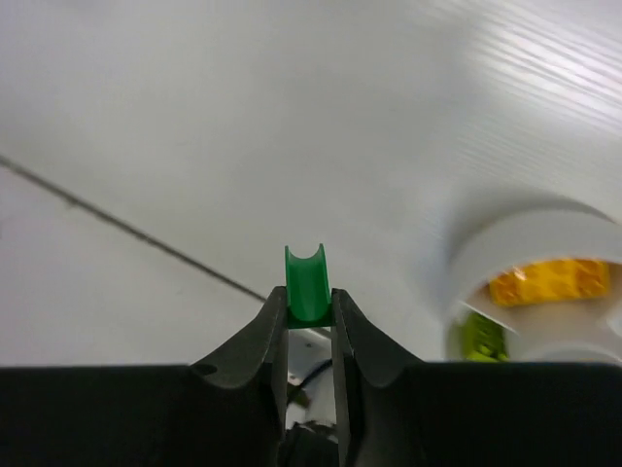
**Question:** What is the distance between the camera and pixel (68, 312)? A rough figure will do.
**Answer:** 55 centimetres.

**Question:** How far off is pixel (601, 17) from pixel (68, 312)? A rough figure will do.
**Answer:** 67 centimetres.

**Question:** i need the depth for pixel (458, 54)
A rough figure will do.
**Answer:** 27 centimetres.

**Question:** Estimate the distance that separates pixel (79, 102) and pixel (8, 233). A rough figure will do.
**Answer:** 25 centimetres.

